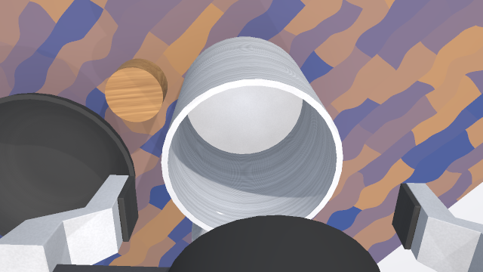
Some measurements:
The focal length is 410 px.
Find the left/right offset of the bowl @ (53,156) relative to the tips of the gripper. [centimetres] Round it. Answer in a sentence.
Centering the tool tip on the bowl calls for a sideways translation of 15 cm left.
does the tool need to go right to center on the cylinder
no
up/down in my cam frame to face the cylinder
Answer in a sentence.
To face the cylinder head-on, the arm should shift in its camera frame up.
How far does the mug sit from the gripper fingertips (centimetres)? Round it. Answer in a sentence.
The separation between the fingertips and the mug measures 12 cm.
